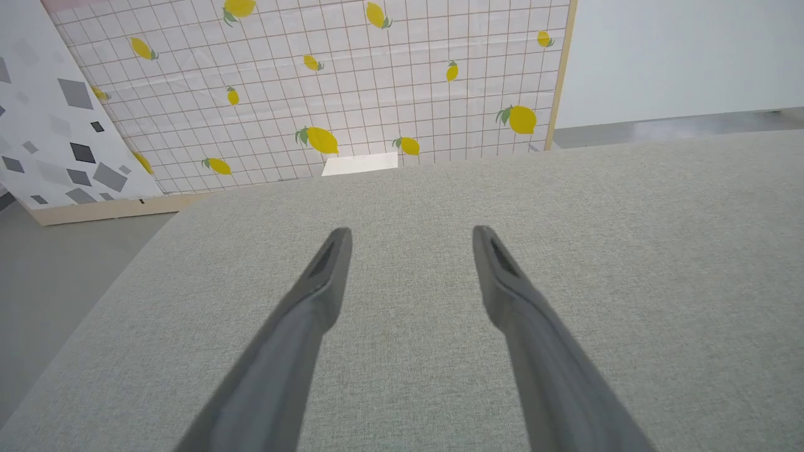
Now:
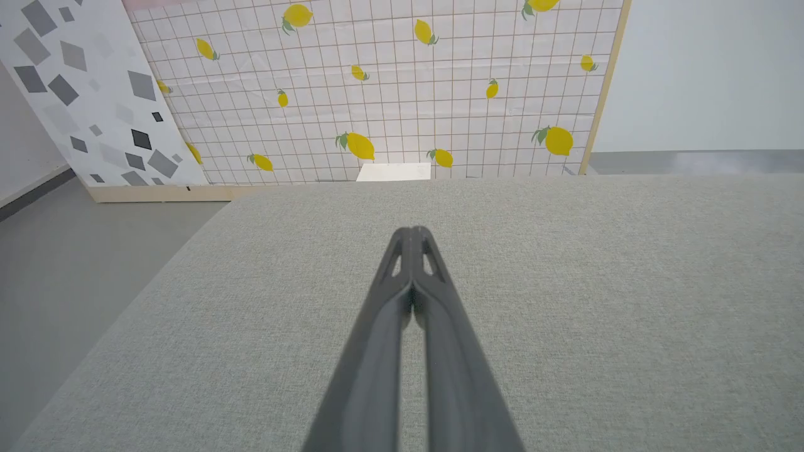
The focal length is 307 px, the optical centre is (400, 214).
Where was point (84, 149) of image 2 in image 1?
[20, 169]
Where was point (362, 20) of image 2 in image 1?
[309, 6]
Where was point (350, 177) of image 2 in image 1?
[315, 174]
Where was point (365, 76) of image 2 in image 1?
[320, 66]
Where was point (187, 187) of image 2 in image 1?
[140, 200]
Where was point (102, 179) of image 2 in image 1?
[44, 200]
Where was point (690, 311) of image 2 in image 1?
[663, 277]
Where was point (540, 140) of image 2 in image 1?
[504, 121]
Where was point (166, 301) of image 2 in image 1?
[108, 328]
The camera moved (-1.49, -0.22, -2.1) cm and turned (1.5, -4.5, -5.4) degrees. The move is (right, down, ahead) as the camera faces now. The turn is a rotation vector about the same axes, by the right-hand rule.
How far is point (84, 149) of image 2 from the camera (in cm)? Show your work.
Match in image 1: (20, 169)
Lens distortion: too large to triangulate
Depth by eye ≈ 106.5 cm
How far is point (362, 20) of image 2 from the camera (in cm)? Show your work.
Match in image 1: (309, 6)
Lens distortion: small
Without the rotation = (309, 6) rotated by (-1.5, 4.5, 5.4) degrees = (355, 15)
Parallax in x = 355 - 362 = -7 px, too small to triangulate
Depth by eye ≈ 75.1 cm
